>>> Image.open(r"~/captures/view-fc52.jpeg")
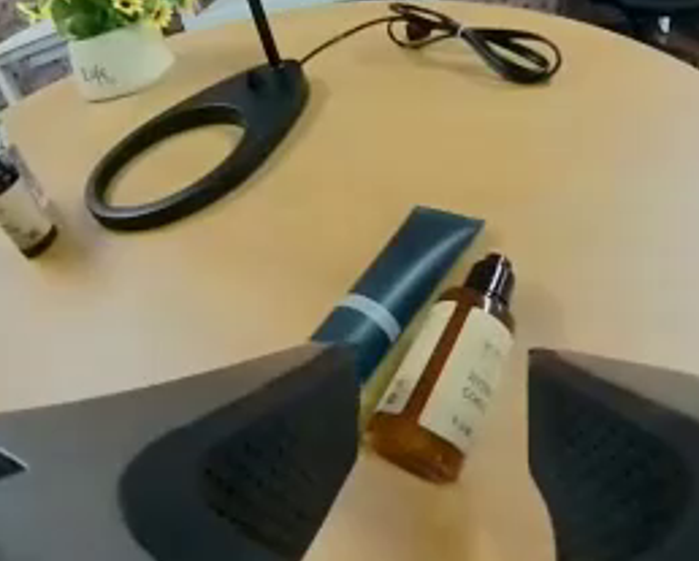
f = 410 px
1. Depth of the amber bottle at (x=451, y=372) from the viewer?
12.5 cm.
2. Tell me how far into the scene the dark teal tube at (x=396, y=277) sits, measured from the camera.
Estimated at 16.6 cm.
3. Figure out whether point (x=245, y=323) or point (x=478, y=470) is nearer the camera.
That's point (x=478, y=470).
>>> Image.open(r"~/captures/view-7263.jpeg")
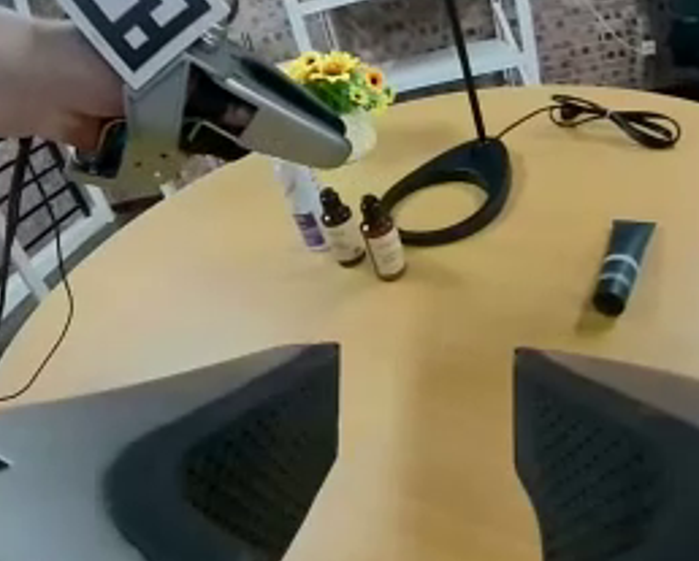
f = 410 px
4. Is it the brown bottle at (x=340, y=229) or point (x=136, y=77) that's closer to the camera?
Point (x=136, y=77) is closer.
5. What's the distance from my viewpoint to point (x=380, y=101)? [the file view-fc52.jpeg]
Around 30.4 cm.
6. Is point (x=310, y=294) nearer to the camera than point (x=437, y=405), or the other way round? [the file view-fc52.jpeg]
Point (x=437, y=405) is nearer.
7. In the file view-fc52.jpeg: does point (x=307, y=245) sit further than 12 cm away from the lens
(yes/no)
yes
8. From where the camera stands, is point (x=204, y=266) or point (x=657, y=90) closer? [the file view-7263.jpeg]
The closer one is point (x=204, y=266).
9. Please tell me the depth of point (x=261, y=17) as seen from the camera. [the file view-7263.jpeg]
The depth is 212.6 cm.
